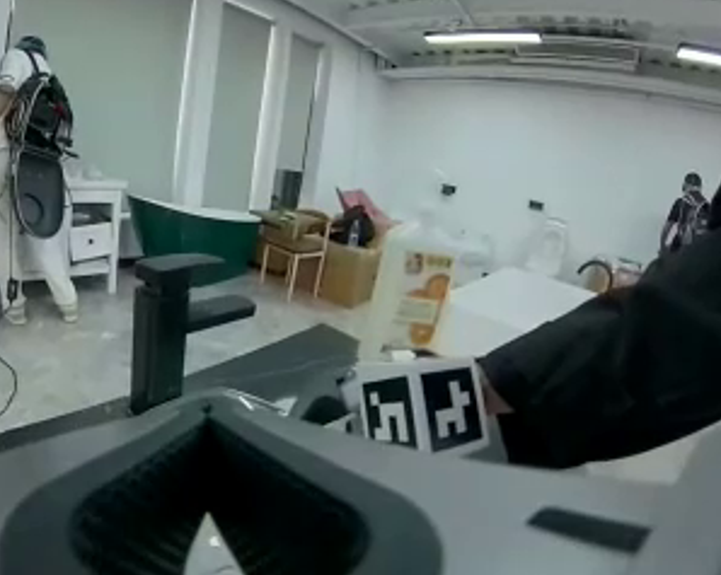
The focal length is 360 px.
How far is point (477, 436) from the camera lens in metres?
0.272

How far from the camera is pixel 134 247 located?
2.470 m

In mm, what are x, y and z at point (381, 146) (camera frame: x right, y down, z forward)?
(373, -1955, 5114)

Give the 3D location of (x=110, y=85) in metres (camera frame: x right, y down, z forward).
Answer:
(-1.786, -1.560, 2.025)

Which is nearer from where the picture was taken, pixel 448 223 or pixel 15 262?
pixel 15 262

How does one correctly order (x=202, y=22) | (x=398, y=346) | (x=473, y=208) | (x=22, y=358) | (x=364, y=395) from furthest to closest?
(x=473, y=208) → (x=202, y=22) → (x=22, y=358) → (x=398, y=346) → (x=364, y=395)

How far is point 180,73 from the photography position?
253.0 cm

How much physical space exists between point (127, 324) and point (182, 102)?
208.3cm

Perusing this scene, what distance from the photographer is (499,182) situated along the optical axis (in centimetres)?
451.1

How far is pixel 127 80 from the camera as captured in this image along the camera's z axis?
213.5 cm

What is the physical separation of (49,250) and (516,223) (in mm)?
4672

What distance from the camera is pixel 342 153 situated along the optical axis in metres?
4.571

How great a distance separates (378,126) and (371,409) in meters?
5.355

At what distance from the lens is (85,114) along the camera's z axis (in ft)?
6.358

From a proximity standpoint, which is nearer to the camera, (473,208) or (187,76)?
(187,76)

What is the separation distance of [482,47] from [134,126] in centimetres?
410.5

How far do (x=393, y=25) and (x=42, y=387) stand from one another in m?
4.477

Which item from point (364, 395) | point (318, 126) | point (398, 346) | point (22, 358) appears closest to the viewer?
point (364, 395)

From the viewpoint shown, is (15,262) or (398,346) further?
(15,262)

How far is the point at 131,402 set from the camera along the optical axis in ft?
1.079

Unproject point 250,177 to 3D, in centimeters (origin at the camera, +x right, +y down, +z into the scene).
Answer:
(-108.7, -114.7, 357.1)

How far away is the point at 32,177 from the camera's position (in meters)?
1.168

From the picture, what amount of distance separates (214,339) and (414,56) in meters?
4.625
